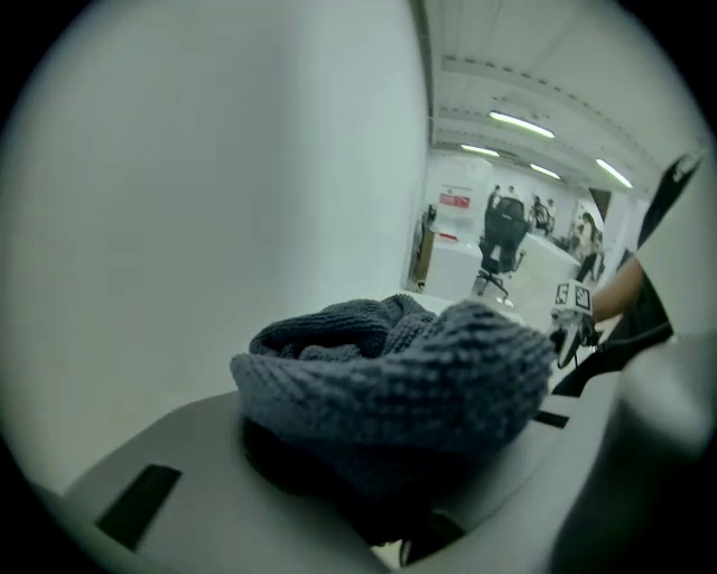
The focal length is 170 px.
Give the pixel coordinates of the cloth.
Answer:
[393,369]

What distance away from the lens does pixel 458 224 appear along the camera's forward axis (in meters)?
0.81

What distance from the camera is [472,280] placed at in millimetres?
903

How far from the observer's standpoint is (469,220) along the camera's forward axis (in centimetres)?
77.7

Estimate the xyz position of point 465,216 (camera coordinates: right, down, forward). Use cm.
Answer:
(56.4, -37.0, 77.6)

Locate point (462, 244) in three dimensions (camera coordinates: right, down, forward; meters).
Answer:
(0.606, -0.245, 0.893)

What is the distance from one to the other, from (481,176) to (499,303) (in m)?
1.82

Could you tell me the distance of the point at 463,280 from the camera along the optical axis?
3.030 ft

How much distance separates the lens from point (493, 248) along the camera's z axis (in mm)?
1734

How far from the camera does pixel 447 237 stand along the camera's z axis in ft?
2.92

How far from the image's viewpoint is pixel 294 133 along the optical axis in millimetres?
103

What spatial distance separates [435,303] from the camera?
57.0 centimetres
